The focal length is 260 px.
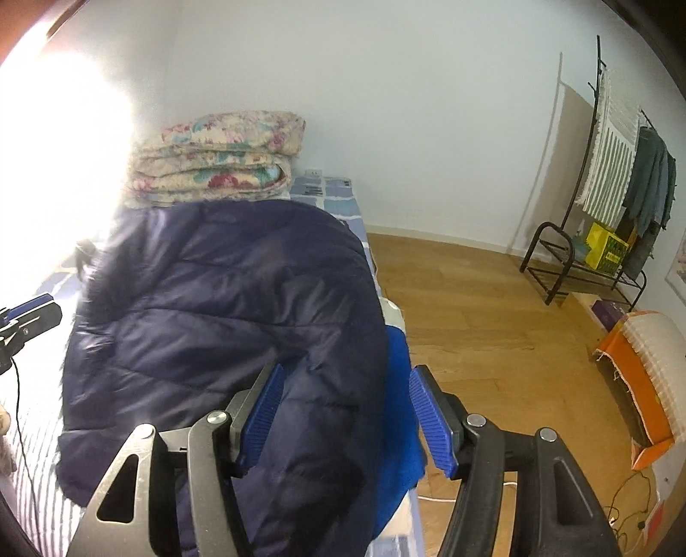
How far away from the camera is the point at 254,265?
0.211 metres

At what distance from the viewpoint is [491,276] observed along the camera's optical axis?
4.241 ft

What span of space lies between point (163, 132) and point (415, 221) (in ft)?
4.182

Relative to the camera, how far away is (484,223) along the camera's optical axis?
55.46 inches

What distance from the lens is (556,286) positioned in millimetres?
1135

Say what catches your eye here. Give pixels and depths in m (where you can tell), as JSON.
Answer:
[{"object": "black rack", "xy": [575, 266]}, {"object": "yellow box", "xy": [606, 251]}, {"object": "wooden floor", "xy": [471, 309], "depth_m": 1.049}, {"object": "folded floral quilt", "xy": [218, 156], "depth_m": 0.692}]

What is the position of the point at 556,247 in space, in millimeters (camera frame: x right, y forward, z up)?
(1409, 1327, 333)

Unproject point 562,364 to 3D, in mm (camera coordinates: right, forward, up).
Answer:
(950, 838, -299)

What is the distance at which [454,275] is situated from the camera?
4.057 feet

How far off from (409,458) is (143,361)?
0.199 meters

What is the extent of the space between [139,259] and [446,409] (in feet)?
0.870

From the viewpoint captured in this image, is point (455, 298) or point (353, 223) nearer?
point (353, 223)

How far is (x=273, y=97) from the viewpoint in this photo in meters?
0.879

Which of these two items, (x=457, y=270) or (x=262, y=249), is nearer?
(x=262, y=249)

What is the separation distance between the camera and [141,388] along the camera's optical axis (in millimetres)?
130

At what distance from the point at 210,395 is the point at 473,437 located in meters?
0.149

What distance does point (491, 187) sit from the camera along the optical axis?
125.2 centimetres

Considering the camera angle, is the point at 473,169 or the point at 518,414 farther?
the point at 473,169
